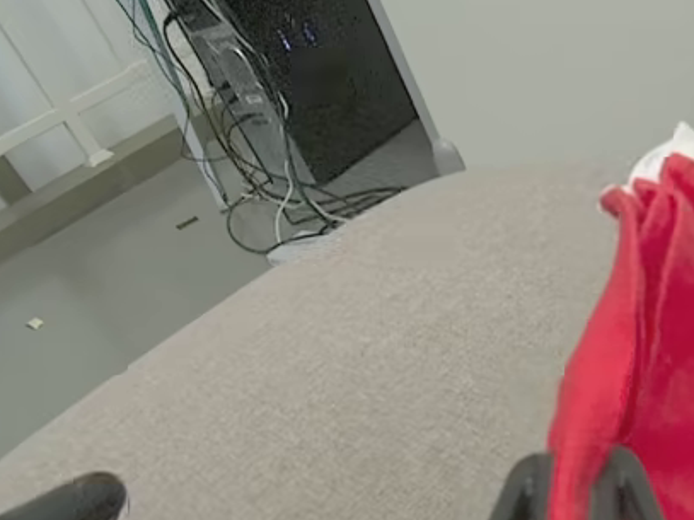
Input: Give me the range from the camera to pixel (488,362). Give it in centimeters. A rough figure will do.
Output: 32 cm.
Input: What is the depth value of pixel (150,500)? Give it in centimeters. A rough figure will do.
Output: 35 cm.
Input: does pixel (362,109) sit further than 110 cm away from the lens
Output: Yes.
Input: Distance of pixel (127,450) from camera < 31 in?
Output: Yes.
